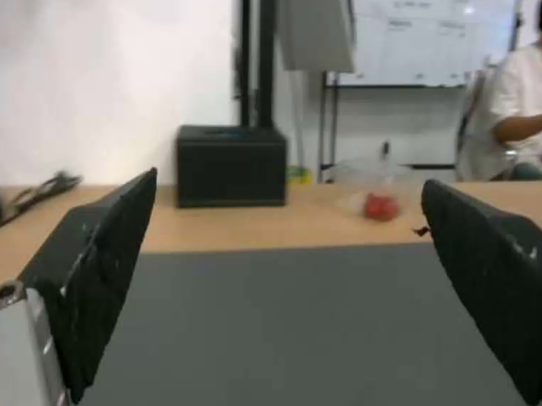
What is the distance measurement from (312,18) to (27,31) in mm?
1407

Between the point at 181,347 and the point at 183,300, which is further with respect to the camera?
the point at 183,300

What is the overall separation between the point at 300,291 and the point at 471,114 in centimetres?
218.7

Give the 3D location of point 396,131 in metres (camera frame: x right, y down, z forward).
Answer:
(1.146, -0.494, 3.210)

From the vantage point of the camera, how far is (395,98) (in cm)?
312.5

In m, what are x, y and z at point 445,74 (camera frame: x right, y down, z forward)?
(1.498, -0.834, 3.012)

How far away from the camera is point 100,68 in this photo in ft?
2.183

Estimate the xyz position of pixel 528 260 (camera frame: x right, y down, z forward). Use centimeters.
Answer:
(6.0, 1.0, 8.3)

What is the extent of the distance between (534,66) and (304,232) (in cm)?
208.2

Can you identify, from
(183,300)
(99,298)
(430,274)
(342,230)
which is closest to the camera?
(99,298)

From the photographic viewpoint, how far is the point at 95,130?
69.0 centimetres

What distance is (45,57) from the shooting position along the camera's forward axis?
64.6 centimetres

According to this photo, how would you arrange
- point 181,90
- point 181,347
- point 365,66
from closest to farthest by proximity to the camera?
point 181,347, point 181,90, point 365,66

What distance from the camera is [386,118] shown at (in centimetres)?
315.6

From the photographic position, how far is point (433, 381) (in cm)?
31.0

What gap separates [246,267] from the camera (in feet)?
1.495

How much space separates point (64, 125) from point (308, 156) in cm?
253.5

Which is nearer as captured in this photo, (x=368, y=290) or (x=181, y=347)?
(x=181, y=347)

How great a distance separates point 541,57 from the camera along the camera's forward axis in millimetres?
1968

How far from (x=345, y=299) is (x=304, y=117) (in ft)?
8.737

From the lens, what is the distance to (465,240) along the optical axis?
103 mm

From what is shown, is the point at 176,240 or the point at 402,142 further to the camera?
the point at 402,142

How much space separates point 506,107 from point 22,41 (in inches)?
87.02
